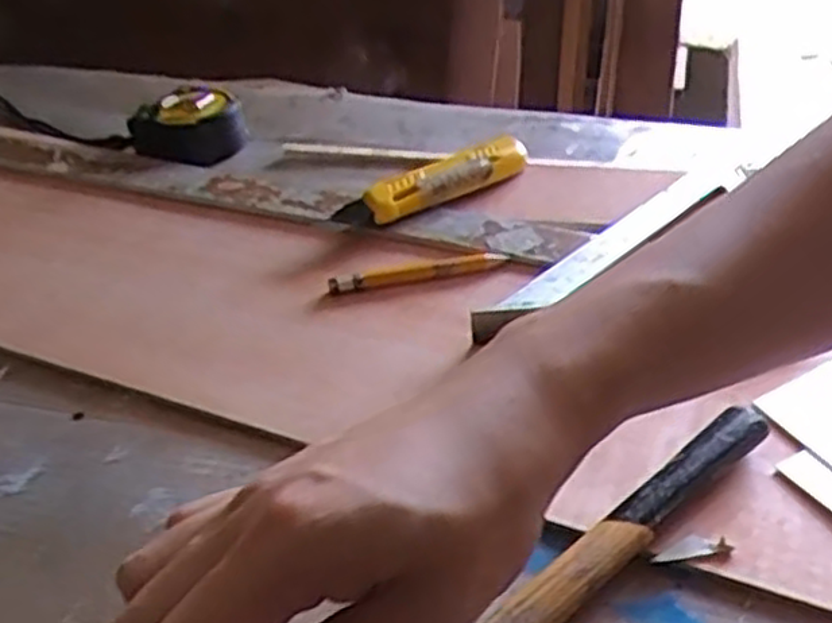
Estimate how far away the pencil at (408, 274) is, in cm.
49.3
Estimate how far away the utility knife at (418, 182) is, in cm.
54.9
